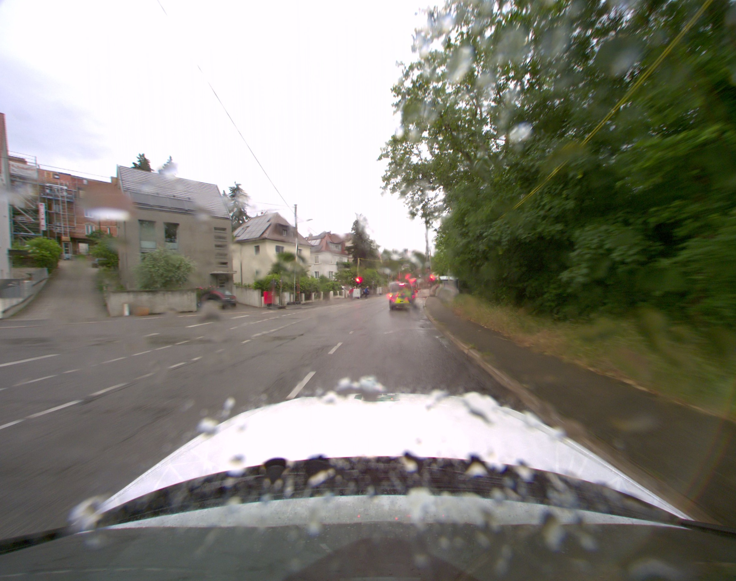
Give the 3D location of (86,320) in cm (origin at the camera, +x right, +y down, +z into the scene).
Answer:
(-1414, 153, 1358)

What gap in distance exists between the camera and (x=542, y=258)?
9758 millimetres

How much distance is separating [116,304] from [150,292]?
1.67 m

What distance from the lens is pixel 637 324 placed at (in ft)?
16.5

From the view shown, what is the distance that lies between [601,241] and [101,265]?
4392 centimetres

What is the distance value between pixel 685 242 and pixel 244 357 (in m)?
8.49

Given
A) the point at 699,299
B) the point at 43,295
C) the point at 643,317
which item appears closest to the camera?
the point at 699,299

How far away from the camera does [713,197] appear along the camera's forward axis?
4226 millimetres

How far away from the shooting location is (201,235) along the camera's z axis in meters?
25.4

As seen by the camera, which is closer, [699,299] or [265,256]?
[699,299]

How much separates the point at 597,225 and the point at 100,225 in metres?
67.1

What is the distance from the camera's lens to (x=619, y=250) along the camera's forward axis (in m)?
4.83

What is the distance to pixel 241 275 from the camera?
3820 centimetres

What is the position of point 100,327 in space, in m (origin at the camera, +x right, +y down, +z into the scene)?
(-11.22, 1.58, 11.30)

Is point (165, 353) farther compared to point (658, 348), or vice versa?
point (165, 353)

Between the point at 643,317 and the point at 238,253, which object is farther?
the point at 238,253

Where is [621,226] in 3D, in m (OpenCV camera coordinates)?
(5.67, -1.40, 6.29)

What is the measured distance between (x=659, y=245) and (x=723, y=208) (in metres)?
2.23

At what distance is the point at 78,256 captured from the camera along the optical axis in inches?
1690

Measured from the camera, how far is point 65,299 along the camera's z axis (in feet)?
67.8

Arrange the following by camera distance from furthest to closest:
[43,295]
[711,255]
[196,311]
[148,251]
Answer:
1. [43,295]
2. [148,251]
3. [196,311]
4. [711,255]

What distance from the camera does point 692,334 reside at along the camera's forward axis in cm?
430

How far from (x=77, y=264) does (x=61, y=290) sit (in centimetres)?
2150
